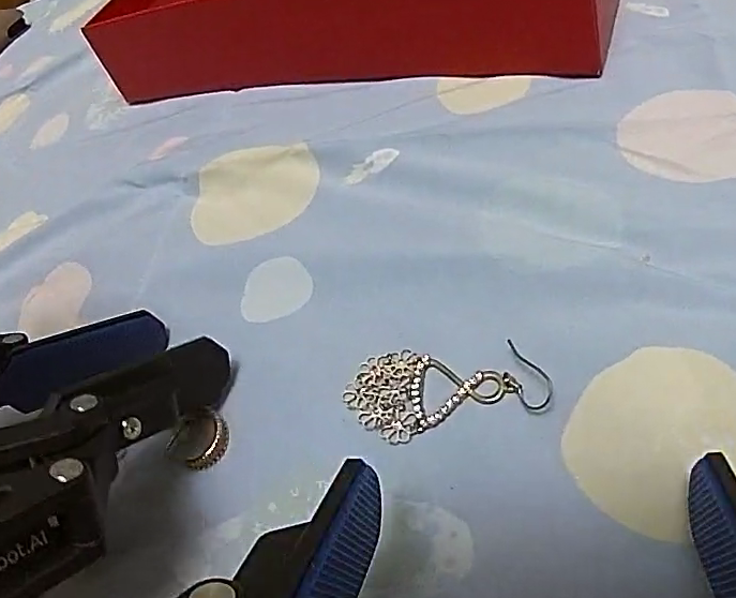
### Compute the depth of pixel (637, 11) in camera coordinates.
22.6 centimetres

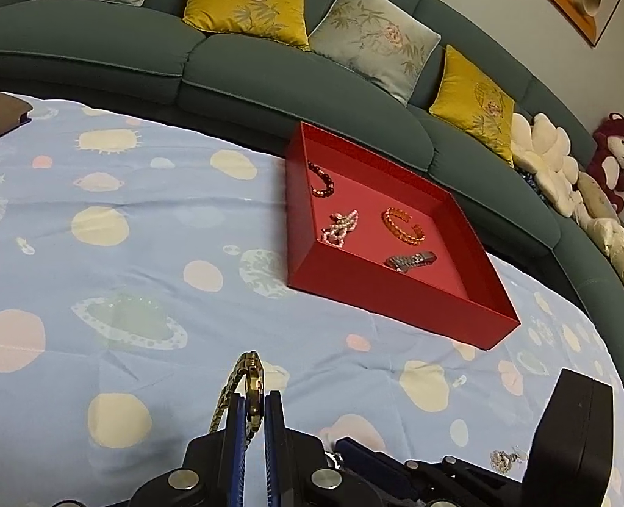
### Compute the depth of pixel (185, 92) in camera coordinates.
83.1 centimetres

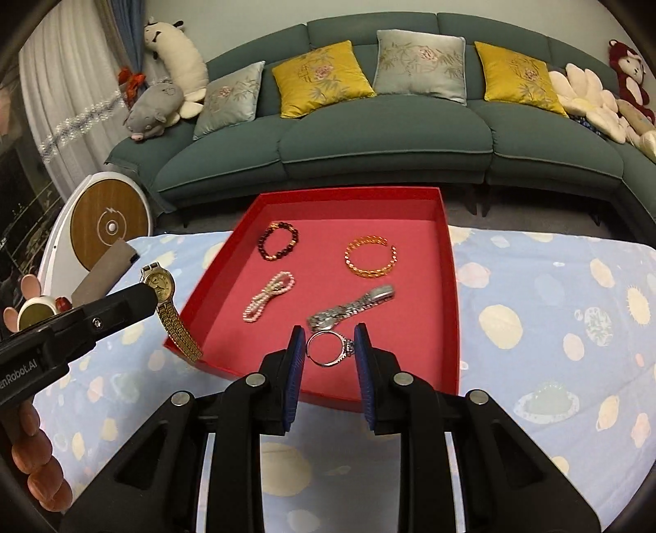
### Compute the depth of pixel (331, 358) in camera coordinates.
20.7 centimetres

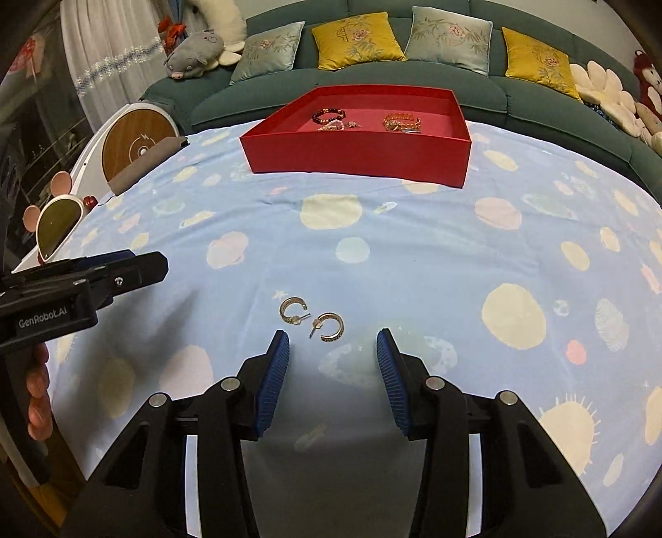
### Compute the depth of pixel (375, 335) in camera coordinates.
13.9 centimetres

